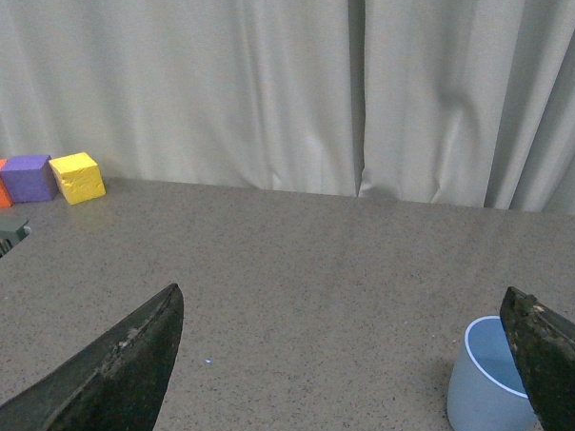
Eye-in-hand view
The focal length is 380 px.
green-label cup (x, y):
Not in the image.
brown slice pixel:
Not in view.
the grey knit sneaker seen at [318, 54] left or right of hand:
Not in this picture.
